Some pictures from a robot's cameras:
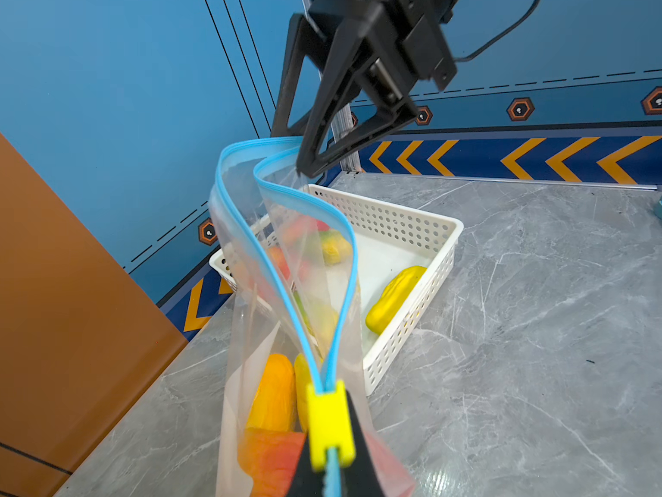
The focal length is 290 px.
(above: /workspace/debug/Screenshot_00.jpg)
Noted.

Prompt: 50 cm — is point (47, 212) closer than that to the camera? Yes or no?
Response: Yes

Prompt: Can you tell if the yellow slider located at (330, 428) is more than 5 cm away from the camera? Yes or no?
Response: Yes

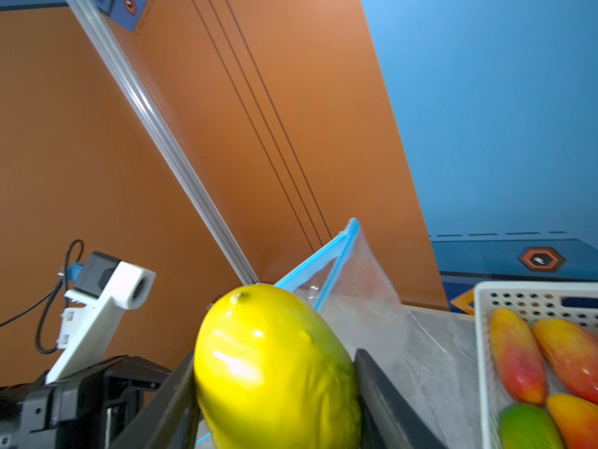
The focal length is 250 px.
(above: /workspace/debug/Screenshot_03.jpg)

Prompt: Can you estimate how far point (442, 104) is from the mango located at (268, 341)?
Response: 39 cm

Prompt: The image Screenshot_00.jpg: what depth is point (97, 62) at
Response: 36 cm

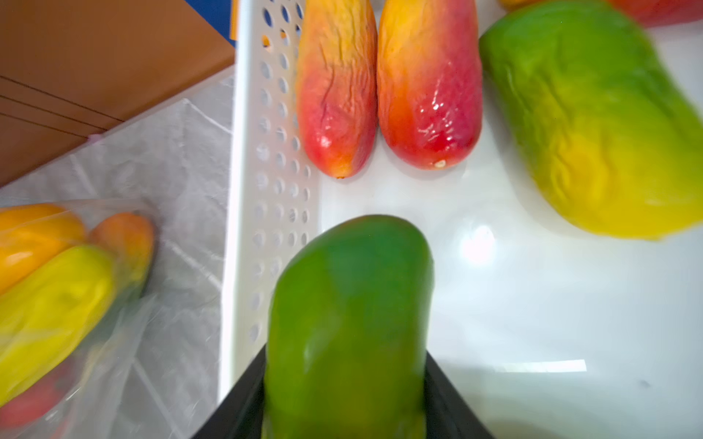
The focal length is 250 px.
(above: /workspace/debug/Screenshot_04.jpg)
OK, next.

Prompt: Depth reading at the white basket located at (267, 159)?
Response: 14 cm

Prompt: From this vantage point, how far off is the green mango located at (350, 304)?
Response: 7 cm

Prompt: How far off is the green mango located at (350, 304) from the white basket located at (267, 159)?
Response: 10 cm

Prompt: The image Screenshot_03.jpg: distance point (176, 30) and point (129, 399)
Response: 61 cm

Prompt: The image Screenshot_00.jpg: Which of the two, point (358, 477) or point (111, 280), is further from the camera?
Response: Point (111, 280)

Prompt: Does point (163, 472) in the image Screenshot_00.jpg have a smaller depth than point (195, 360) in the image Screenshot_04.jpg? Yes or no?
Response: No

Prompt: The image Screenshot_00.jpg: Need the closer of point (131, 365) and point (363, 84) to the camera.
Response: Point (363, 84)

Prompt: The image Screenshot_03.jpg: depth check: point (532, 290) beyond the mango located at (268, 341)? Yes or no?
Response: Yes

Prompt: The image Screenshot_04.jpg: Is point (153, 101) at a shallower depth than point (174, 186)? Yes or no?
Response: No

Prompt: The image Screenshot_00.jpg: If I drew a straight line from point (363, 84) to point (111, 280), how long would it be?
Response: 43 cm

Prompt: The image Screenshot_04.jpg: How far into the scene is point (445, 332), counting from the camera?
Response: 16 cm

